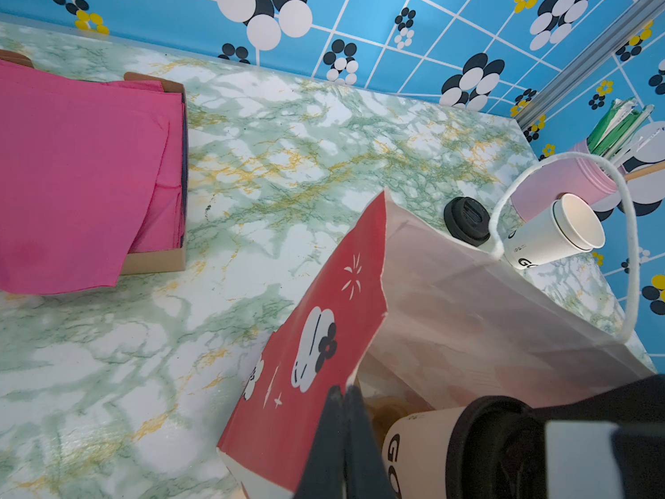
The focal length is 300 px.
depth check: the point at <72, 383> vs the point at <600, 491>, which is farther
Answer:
point at <72, 383>
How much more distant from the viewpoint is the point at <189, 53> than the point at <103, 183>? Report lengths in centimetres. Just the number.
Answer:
16.7
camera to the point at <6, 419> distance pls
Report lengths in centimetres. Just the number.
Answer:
25.1
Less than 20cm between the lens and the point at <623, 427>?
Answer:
Yes
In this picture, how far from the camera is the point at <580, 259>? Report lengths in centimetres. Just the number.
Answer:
62.7
